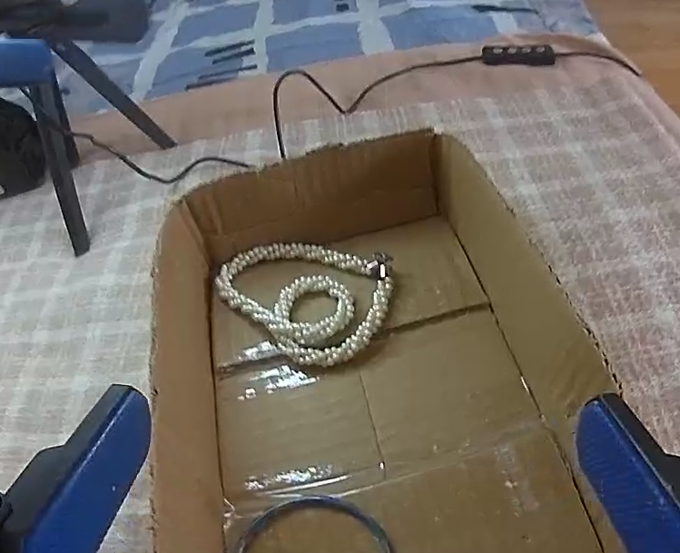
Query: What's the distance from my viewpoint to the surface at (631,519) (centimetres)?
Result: 8.2 centimetres.
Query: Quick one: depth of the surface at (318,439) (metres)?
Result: 0.260 metres.
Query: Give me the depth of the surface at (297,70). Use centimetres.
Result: 52.5 centimetres.
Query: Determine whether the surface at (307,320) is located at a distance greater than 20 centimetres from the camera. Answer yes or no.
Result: Yes.
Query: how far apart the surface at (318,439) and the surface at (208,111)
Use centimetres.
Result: 35.4 centimetres.
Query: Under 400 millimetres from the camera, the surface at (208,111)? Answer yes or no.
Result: No.
